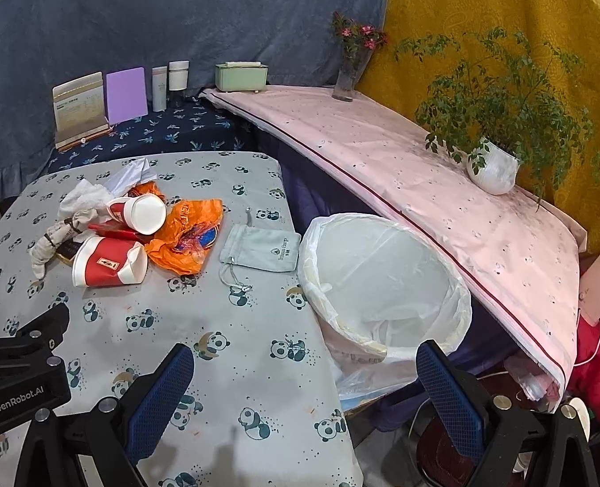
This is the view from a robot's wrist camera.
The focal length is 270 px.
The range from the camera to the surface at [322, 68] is 1176 millimetres.
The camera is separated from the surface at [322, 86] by 1270 millimetres.
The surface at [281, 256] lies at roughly 365 millimetres from the camera.
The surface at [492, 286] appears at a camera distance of 347 millimetres.
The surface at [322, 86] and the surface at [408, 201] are 1098 millimetres apart.
